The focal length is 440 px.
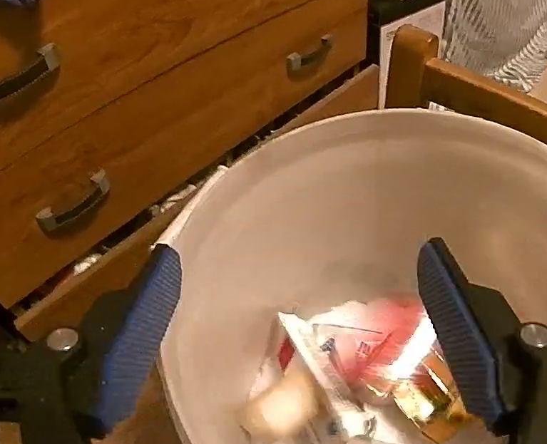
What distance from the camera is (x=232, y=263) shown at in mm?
253

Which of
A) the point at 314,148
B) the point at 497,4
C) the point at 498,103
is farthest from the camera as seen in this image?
the point at 497,4

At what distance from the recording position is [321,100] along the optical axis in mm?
777

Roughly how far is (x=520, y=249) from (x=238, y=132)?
0.50 metres

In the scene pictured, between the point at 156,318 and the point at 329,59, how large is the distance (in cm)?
71.6

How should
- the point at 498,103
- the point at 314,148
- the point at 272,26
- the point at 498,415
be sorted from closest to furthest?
the point at 498,415, the point at 314,148, the point at 498,103, the point at 272,26

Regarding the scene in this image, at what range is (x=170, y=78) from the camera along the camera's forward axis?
519mm

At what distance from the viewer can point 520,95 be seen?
277 mm

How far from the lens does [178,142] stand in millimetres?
592

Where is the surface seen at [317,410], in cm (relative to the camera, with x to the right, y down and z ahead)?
(2.7, 12.9, 27.6)

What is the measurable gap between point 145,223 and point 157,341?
553 mm

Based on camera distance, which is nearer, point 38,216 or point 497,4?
point 38,216

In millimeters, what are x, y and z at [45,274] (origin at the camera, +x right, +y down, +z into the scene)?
(-307, 82, 536)

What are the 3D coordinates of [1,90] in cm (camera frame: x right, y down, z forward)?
(-27.0, -11.6, 35.6)

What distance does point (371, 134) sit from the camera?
10.18 inches

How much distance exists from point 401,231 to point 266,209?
0.349ft

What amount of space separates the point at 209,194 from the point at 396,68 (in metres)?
0.20

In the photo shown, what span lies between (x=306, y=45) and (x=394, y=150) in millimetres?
472

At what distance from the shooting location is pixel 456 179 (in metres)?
0.26

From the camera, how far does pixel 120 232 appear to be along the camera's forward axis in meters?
0.61

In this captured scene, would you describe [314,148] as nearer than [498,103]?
Yes

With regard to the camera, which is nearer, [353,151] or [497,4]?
[353,151]

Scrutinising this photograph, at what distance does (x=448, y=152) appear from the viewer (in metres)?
0.26
